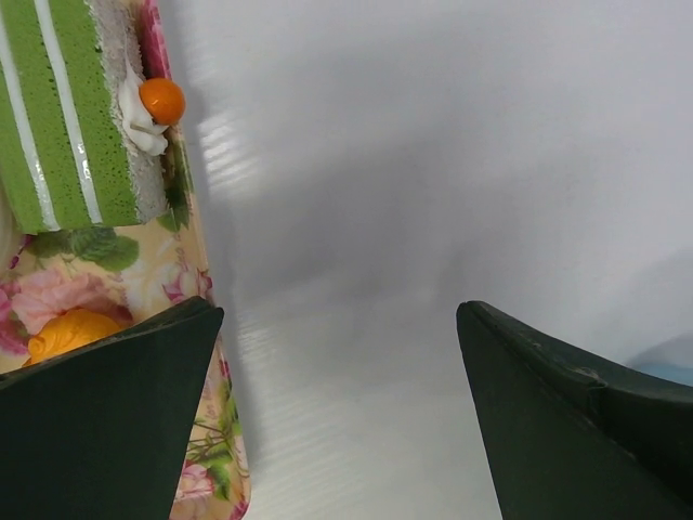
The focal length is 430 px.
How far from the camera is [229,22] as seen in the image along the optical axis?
142mm

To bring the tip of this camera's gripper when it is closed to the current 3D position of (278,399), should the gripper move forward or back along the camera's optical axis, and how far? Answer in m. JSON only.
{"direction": "forward", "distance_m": 0.031}

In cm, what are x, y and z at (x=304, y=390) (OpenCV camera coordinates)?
(-1.7, 5.7, 18.1)

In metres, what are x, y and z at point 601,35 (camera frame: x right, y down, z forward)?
(0.101, -0.087, 0.165)

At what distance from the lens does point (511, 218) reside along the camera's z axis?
178 mm

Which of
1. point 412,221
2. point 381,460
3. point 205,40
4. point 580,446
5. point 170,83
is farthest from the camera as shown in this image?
point 381,460

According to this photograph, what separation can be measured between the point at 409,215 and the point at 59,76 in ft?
0.395

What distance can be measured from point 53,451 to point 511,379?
9.5 cm

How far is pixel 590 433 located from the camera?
7.1cm

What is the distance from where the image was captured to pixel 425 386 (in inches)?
7.52

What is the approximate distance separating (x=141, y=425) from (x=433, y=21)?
0.516 ft

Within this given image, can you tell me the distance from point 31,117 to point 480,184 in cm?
14.9

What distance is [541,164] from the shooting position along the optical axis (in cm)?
17.4

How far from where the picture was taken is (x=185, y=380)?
12.1 centimetres

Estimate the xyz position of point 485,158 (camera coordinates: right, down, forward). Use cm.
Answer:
(5.7, -3.9, 16.9)

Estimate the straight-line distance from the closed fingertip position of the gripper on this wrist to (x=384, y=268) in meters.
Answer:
0.034

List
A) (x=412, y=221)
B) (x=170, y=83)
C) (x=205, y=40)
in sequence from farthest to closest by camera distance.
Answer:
(x=412, y=221) → (x=205, y=40) → (x=170, y=83)

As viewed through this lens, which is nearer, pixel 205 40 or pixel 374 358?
pixel 205 40

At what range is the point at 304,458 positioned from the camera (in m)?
0.190

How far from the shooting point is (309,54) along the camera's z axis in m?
0.149

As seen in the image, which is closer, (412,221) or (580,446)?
(580,446)

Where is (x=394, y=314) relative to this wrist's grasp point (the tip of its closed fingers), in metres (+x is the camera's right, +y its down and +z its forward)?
(0.024, 0.006, 0.030)

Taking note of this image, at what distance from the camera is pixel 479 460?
20.7 cm

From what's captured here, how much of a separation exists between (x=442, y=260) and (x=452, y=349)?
1.64 inches

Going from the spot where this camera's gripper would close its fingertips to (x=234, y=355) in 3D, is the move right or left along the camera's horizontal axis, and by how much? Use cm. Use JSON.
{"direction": "left", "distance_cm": 4.2}

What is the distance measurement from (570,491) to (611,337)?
0.494ft
